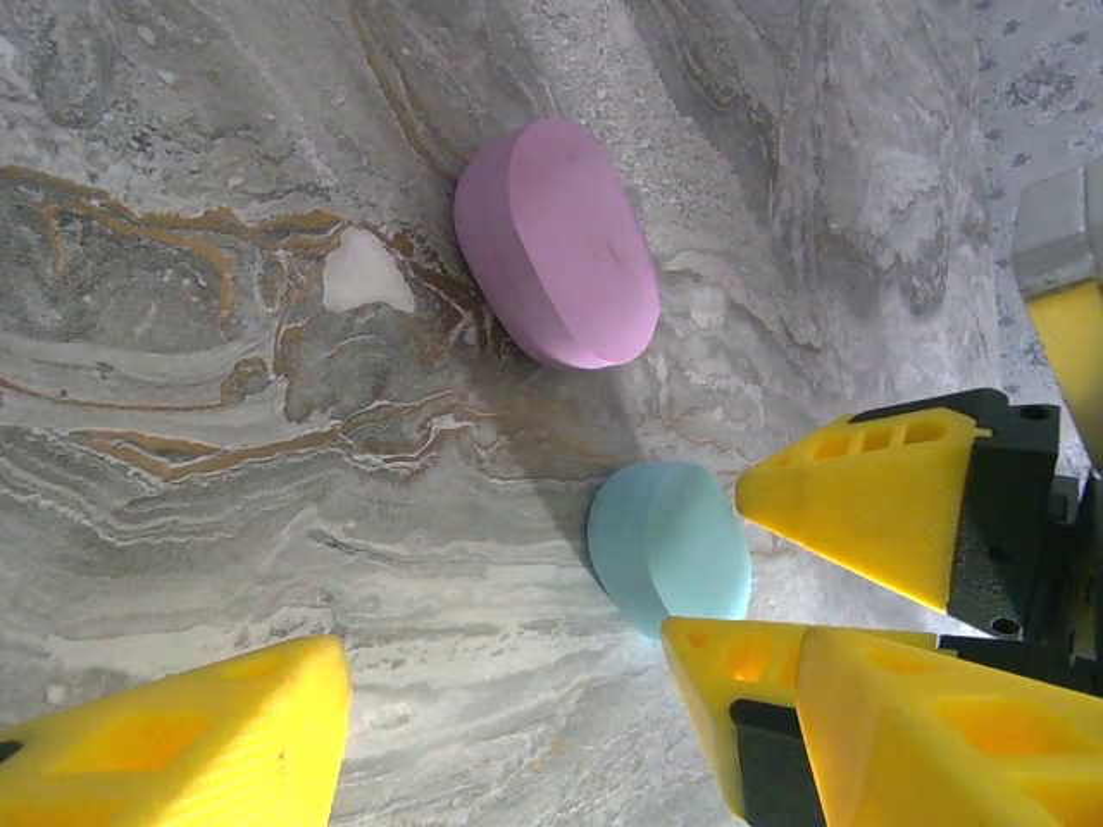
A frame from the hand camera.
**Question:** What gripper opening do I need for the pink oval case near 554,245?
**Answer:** Approximately 1.7 inches

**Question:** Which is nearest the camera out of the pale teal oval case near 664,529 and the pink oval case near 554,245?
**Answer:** The pink oval case

